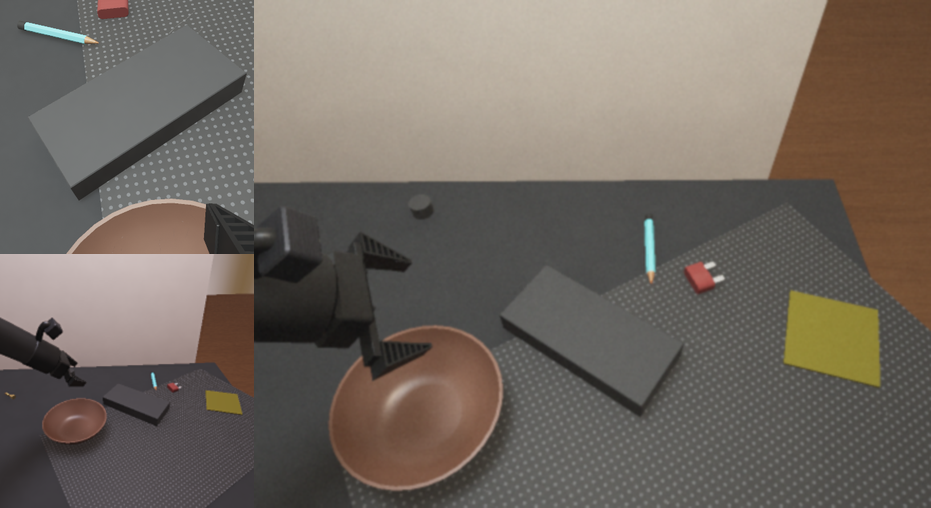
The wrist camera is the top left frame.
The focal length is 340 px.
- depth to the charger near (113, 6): 16 inches
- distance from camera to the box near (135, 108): 12 inches
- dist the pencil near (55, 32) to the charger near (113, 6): 3 inches
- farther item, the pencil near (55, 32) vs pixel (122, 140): the pencil near (55, 32)
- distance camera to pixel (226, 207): 11 inches
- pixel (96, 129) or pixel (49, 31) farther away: pixel (49, 31)
